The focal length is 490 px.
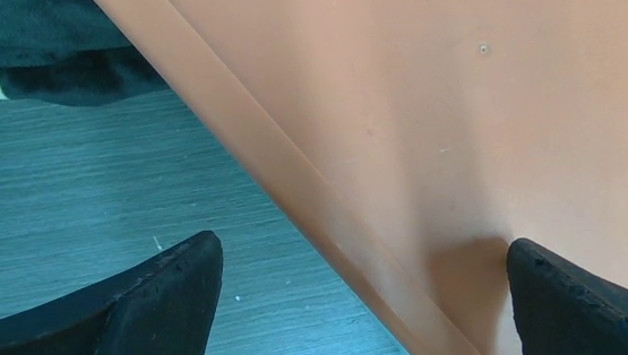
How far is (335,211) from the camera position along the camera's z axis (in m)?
0.141

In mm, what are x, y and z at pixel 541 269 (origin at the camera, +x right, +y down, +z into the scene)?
(55, 22, 112)

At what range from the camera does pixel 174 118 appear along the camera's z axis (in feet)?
1.177

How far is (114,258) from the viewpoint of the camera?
1.143ft

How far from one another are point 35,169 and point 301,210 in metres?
0.278

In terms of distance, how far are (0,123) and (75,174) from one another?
5.8cm

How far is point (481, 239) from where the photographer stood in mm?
144

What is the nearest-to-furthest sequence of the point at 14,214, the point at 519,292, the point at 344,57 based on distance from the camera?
the point at 519,292, the point at 344,57, the point at 14,214

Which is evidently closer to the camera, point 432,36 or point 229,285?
point 432,36

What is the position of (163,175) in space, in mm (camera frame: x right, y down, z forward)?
(-104, -1, 355)

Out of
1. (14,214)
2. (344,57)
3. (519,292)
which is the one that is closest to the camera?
(519,292)

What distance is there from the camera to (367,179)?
0.474 ft

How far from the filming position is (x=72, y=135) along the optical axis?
0.354 metres

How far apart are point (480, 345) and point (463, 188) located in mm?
47

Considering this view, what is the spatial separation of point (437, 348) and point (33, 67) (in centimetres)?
30.5

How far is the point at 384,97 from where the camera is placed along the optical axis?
5.80 inches

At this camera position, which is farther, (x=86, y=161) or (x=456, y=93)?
(x=86, y=161)

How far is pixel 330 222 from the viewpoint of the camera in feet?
0.461

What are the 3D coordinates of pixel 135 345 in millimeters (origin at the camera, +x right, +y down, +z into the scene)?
(-34, 32, 97)

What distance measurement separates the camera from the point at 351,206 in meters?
0.143

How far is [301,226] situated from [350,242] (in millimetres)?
15

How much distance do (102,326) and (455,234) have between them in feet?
0.321

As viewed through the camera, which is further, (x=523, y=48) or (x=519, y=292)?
(x=523, y=48)
